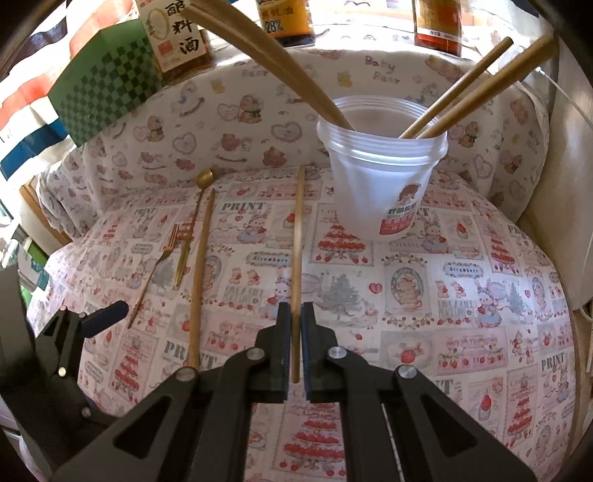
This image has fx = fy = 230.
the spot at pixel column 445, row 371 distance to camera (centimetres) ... 11.7
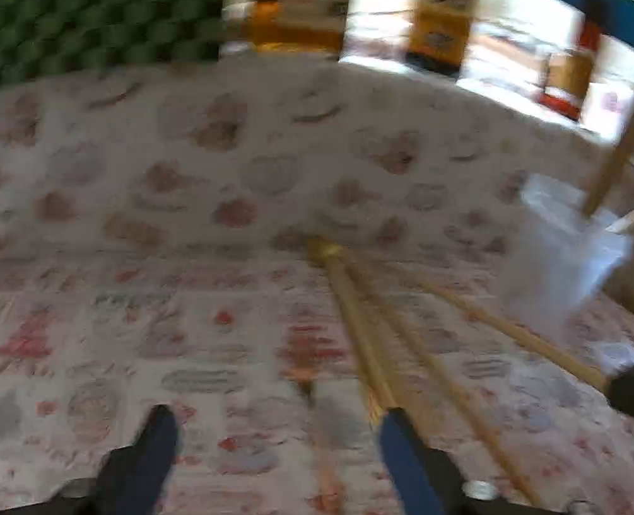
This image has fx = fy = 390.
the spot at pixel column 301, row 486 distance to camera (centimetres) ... 14.8
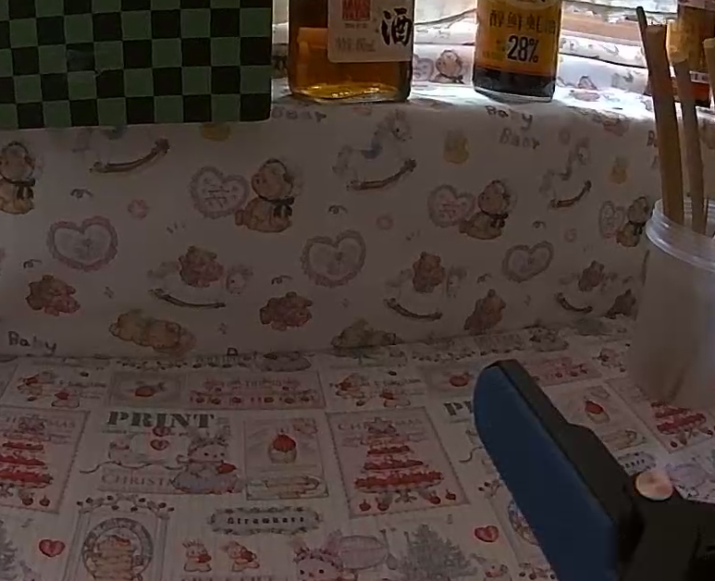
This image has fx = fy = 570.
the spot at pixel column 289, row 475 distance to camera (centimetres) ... 24.7
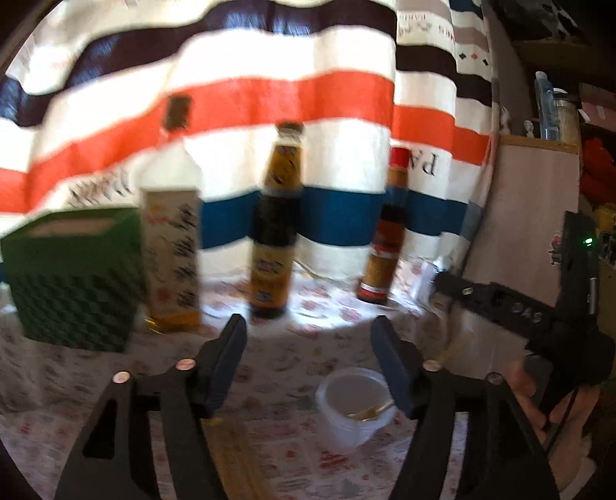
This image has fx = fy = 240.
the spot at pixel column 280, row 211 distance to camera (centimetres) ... 26.0
